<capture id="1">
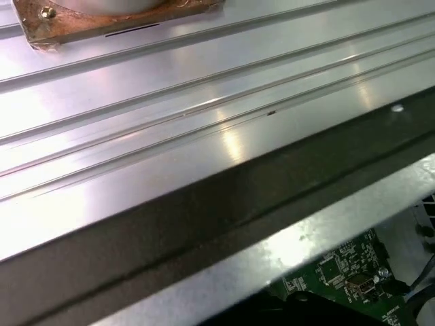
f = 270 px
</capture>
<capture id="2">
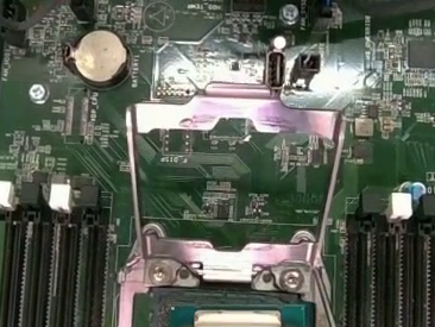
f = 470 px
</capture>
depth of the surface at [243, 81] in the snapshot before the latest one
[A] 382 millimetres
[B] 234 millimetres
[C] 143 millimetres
B
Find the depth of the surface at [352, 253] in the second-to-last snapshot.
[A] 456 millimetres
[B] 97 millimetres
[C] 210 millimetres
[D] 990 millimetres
C
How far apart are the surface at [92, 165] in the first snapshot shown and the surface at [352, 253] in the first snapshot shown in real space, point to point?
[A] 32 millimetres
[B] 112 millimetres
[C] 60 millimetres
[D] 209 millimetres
D
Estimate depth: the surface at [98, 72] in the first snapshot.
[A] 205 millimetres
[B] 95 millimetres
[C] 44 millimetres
A
